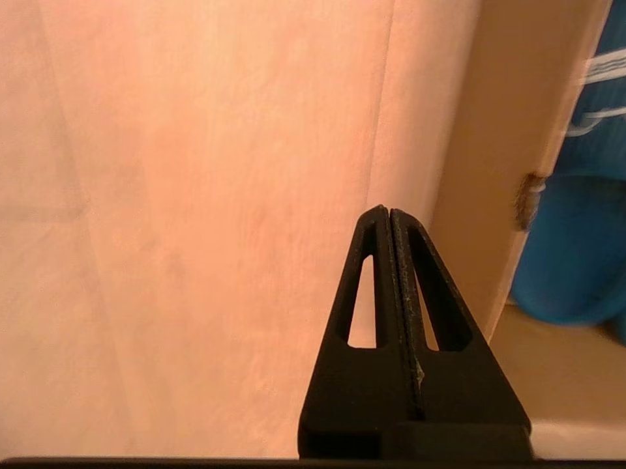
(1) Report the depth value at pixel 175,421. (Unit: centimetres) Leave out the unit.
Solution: 46.6
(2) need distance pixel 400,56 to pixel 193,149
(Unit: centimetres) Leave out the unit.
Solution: 15.5
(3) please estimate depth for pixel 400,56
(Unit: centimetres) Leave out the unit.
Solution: 26.4
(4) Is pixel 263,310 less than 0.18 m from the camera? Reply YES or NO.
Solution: NO
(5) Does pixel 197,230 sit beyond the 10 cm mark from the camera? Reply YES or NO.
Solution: YES
